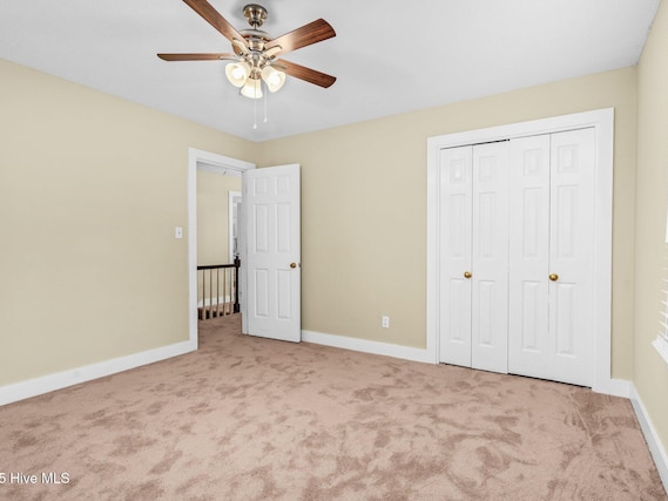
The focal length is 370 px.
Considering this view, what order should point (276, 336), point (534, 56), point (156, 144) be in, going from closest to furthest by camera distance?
1. point (534, 56)
2. point (156, 144)
3. point (276, 336)

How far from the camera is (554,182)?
3021 mm

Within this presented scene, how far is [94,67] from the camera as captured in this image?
2.82m

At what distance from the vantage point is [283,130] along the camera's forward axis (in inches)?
172

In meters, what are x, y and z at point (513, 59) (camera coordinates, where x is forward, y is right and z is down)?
(2.67, 1.29, -1.37)

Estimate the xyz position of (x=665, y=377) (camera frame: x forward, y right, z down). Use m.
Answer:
(1.86, 1.66, 0.64)

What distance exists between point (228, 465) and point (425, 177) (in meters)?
2.86

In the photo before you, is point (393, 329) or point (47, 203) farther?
point (393, 329)

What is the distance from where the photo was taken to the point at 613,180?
2.79 m

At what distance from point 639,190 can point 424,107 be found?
74.0 inches

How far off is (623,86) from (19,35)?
419cm

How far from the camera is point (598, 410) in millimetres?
2538

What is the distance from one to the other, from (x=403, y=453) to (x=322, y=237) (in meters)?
2.66

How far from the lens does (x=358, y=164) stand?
159 inches

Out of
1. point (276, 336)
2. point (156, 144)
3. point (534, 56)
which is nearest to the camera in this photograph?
point (534, 56)

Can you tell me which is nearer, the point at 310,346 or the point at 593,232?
the point at 593,232

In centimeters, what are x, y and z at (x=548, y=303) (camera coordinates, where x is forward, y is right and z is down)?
(307, 178, 44)

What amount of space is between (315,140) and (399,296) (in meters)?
2.03

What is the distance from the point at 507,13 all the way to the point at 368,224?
2242 millimetres

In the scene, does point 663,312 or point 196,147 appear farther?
point 196,147

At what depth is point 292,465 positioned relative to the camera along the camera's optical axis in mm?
1938

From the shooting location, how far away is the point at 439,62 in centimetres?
273

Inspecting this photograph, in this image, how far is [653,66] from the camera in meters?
2.20
